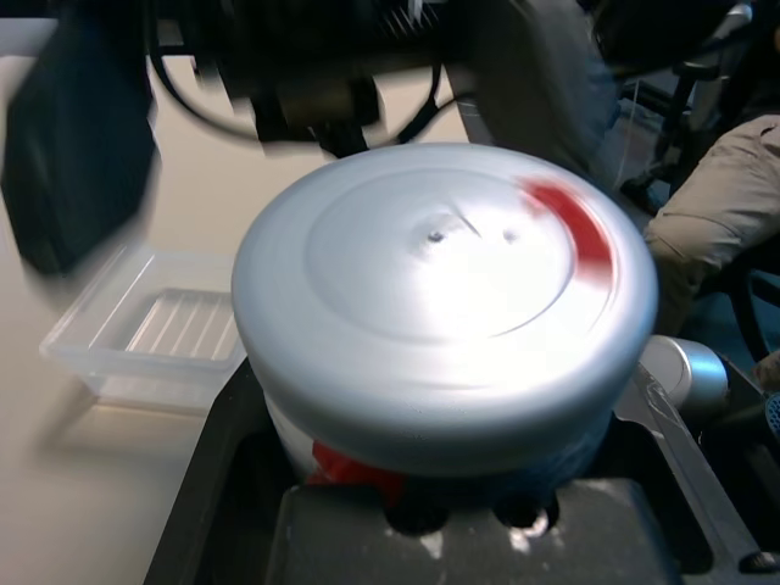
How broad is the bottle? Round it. 6 cm
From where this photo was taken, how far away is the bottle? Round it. 7 cm
